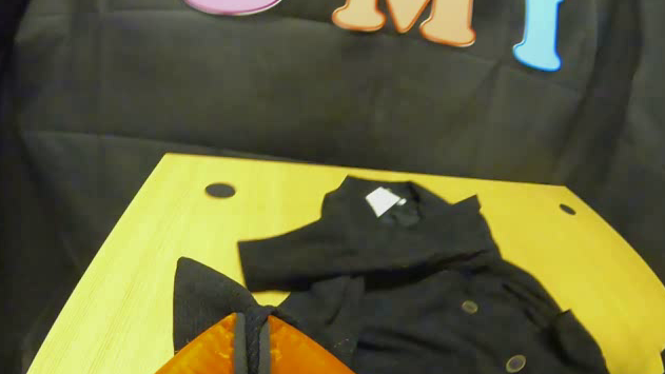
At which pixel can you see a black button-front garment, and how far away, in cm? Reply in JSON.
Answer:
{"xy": [426, 299], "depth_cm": 33.5}

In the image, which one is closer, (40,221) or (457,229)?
(457,229)

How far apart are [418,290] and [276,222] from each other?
8.26 inches

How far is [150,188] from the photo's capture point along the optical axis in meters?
0.447

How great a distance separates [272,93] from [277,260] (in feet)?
1.472

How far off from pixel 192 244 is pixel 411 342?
10.70 inches

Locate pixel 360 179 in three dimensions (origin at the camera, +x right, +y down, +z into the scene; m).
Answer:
(0.052, -0.015, 0.600)

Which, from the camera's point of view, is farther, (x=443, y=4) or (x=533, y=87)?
(x=533, y=87)

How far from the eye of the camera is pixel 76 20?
49.9 cm

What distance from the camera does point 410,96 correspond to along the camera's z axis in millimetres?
694

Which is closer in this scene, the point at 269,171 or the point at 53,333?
the point at 53,333

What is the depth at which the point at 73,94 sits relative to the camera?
1.875 ft

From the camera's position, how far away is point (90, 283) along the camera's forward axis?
26.1cm

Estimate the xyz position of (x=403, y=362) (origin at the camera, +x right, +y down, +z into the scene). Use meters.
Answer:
(0.075, 0.182, 0.267)

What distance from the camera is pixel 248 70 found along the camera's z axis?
2.067 feet

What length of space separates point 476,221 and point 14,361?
3.235 ft

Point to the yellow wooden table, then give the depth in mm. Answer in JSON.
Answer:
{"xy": [110, 331], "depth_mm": 224}

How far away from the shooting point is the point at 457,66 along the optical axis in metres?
0.667

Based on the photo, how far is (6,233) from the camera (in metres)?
0.463
